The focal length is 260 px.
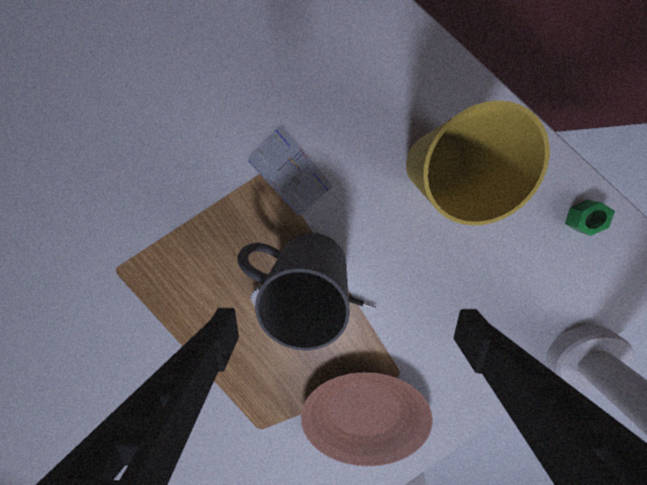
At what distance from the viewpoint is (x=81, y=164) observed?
0.992ft

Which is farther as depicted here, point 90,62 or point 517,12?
point 517,12

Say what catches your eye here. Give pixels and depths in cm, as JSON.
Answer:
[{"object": "nut", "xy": [595, 219], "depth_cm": 28.4}, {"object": "card", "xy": [289, 171], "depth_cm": 29.1}, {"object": "plate", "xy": [366, 419], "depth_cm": 40.6}, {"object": "plug", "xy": [360, 302], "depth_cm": 33.4}, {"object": "mug", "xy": [301, 295], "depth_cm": 32.8}, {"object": "cup", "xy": [481, 163], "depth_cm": 24.2}]

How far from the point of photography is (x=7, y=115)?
28.9 centimetres

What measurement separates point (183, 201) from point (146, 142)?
7.3 centimetres

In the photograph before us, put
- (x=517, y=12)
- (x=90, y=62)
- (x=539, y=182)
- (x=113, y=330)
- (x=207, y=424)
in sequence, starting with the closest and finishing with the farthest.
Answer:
(x=539, y=182), (x=90, y=62), (x=113, y=330), (x=207, y=424), (x=517, y=12)

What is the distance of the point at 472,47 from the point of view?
627 mm

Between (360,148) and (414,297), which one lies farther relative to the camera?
(414,297)

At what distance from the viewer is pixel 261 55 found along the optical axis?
256mm

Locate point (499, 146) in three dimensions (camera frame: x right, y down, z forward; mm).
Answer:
(146, -80, 214)

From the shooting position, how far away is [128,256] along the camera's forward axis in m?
0.339

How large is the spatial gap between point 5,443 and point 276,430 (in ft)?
1.718

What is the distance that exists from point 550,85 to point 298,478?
3.117 ft

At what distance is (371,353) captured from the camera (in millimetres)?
368

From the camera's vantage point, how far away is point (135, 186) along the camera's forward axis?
1.009ft

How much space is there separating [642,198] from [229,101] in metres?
1.423

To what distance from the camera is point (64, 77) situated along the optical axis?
27.3 cm

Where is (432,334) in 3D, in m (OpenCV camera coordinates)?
(0.149, 0.126, 0.353)
